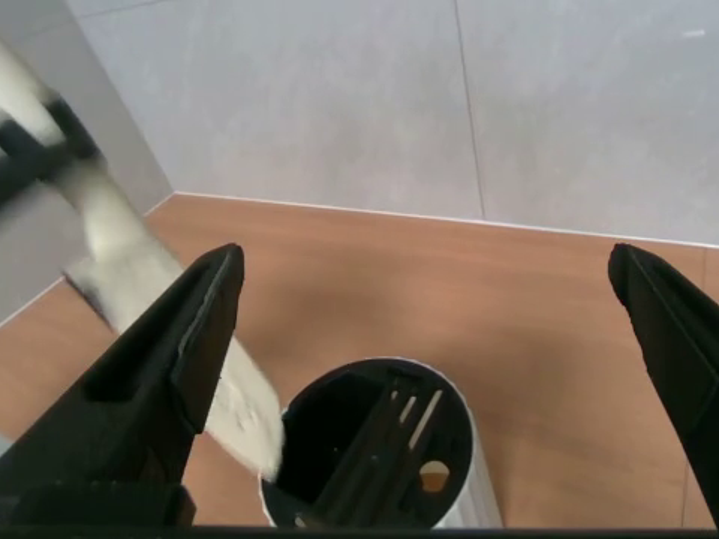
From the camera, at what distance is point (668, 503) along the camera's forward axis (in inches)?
16.93

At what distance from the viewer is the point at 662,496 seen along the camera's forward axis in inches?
17.21

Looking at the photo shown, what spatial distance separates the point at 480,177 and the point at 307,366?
0.398 m

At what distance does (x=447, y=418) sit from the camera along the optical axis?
1.081ft

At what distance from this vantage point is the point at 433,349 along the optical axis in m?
0.652

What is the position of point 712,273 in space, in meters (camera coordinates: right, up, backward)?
(0.472, -0.005, -0.622)

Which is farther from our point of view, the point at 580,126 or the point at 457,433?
the point at 580,126

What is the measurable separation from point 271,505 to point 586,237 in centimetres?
59.3

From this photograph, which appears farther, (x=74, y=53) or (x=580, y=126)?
(x=74, y=53)

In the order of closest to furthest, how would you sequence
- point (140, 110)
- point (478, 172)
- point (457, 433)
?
point (457, 433), point (478, 172), point (140, 110)

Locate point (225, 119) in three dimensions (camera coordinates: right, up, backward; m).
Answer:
(-0.262, 0.297, -0.983)

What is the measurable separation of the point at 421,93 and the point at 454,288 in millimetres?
298

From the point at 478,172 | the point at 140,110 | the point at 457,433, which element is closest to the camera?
the point at 457,433

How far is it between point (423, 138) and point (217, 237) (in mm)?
463

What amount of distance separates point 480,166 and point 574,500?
0.494 metres

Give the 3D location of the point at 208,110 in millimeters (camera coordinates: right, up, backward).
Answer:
(-297, 317, -991)

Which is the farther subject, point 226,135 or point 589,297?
point 226,135

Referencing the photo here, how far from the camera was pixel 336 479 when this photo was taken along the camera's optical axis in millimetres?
314

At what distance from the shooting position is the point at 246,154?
3.363 ft

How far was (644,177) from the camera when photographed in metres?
0.644

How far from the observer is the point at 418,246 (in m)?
0.828

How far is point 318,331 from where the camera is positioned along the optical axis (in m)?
0.740

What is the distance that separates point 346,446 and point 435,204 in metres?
0.589
